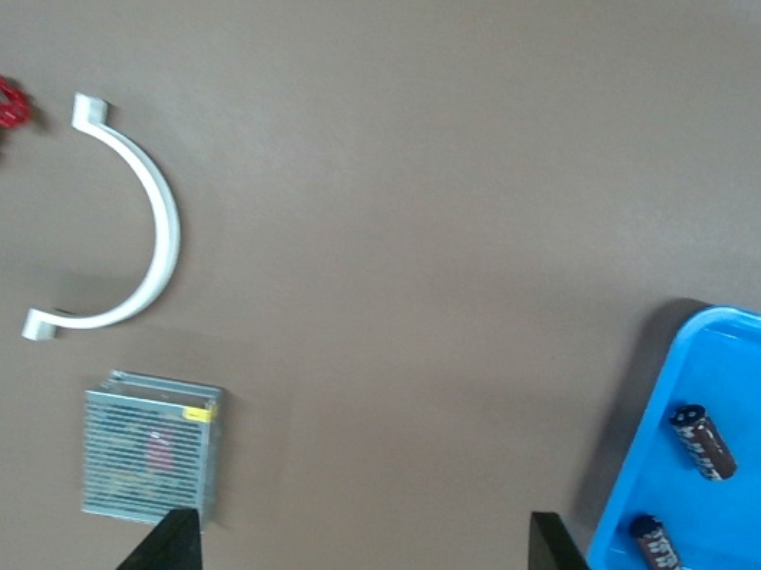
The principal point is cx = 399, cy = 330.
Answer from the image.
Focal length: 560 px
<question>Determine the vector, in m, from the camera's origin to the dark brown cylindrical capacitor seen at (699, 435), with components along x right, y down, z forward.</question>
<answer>0.244, 0.085, 0.449</answer>
